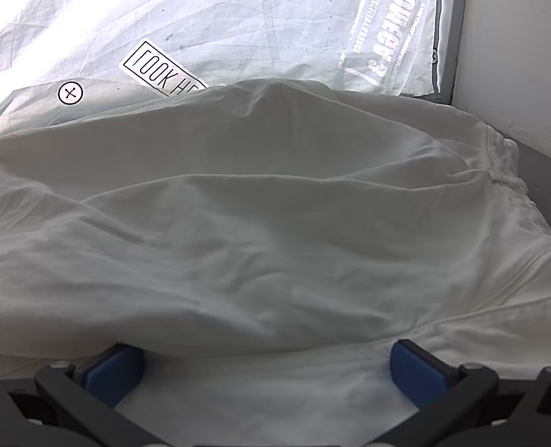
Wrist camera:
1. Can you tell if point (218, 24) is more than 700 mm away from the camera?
nope
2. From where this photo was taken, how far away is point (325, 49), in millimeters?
438
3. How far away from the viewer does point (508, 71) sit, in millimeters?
412
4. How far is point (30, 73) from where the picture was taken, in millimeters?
334
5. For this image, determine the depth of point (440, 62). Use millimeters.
494
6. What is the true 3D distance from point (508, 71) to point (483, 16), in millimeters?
91
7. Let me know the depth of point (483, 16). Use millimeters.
421
